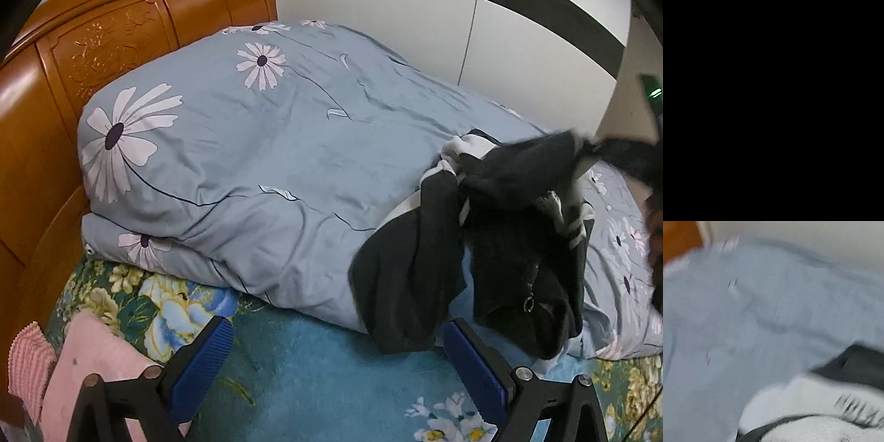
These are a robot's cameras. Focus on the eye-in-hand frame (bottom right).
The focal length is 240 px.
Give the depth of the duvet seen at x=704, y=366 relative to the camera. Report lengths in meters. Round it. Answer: It's roughly 0.59 meters from the lens.
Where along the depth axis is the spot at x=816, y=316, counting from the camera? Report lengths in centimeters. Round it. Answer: The camera is 69 centimeters from the spot at x=816, y=316.
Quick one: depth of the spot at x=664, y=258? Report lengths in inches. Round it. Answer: Maybe 38 inches.
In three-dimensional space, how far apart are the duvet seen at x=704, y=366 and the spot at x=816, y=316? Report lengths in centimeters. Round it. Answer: Around 34 centimeters, point to point.
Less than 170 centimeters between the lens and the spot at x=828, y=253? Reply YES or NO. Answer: YES
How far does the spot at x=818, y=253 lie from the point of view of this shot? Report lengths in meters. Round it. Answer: 1.18 meters or so.
